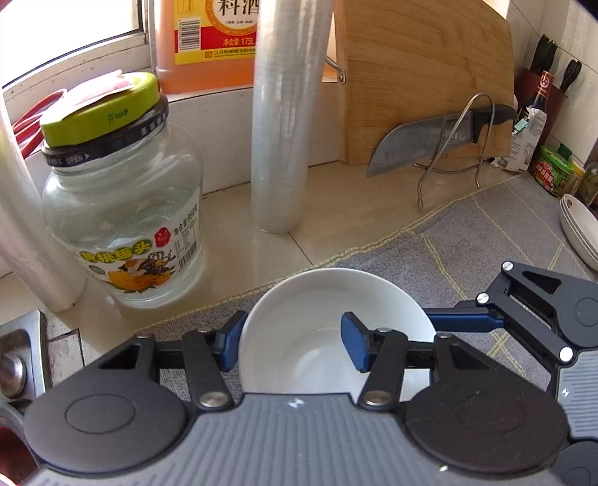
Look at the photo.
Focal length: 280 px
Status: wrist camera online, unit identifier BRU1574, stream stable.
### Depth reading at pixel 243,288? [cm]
20.8 centimeters

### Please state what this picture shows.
The picture shows a robotic gripper positioned over a white bowl on a kitchen counter, with a glass jar, a cutting board and other kitchen items behind it.

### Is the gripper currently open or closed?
The gripper is open.

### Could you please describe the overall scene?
The scene is a tiled kitchen counter beside a window, viewed from above a dark gripper with blue-tipped fingers. A white bowl rests on a grey cloth with yellow lines, and a glass jar with a green lid stands to the left near a roll of clear plastic. A wooden cutting board, a large knife, a metal rack and several condiment containers are visible towards the right.

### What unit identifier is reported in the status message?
The identifier is BRU1574.

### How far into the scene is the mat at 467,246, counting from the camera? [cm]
25.9 centimeters

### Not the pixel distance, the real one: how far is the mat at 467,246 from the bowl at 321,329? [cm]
20.1 centimeters

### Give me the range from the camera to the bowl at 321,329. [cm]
16.6 centimeters

